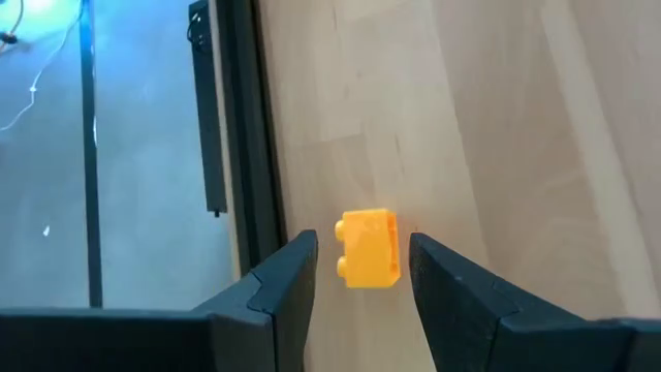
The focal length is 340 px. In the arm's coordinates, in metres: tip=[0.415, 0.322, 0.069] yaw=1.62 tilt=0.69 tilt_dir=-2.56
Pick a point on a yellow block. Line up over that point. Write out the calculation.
Yellow block: at (369, 248)
Spot straight below the gripper: (387, 251)
Offset right in the image: about -0.008 m
Offset up in the image: about 0.001 m
Image right, in the arm's axes = (cos(yaw), sin(yaw)) = (cos(1.62), sin(1.62)) = (-0.049, 0.999)
Image up, in the arm's axes = (-sin(yaw), cos(yaw)) = (-0.999, -0.049)
Move = offset right * image right + offset up * image up = -0.008 * (-0.049, 0.999) + 0.001 * (-0.999, -0.049) = (-0.001, -0.008) m
New position = tip + move = (0.415, 0.322) + (-0.001, -0.008) = (0.414, 0.314) m
Distance to move = sqrt((-0.001)^2 + (-0.008)^2) = 0.008 m
Lined up already (within 0.02 m)? 0.008 < 0.02, so yes
